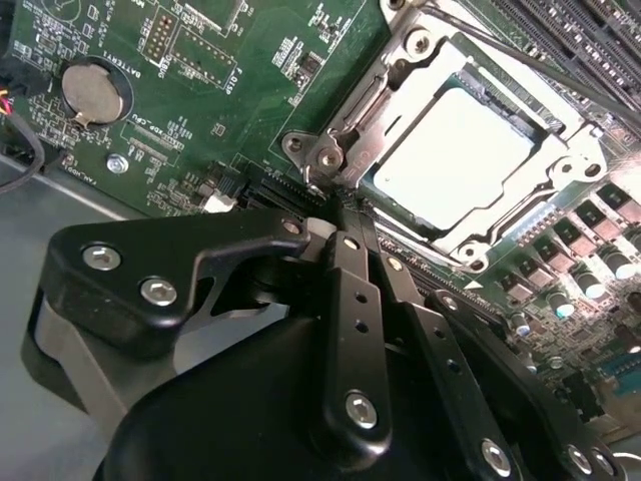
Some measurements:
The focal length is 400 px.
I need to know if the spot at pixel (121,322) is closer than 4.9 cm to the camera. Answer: No.
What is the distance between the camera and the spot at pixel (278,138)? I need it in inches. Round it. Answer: 6
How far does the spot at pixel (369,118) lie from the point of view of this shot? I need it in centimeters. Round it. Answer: 13
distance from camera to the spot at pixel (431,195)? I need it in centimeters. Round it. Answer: 15
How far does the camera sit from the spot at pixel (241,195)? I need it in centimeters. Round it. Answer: 14
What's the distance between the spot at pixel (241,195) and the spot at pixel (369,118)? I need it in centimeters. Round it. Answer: 5
